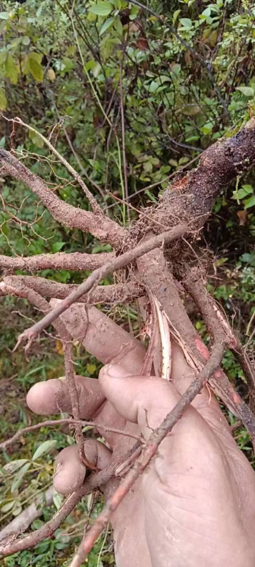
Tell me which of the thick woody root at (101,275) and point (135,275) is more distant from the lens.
point (135,275)
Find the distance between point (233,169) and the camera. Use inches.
14.3in
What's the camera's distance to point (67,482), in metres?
0.347m
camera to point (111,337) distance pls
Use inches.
14.9in
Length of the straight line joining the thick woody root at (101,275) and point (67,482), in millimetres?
160mm
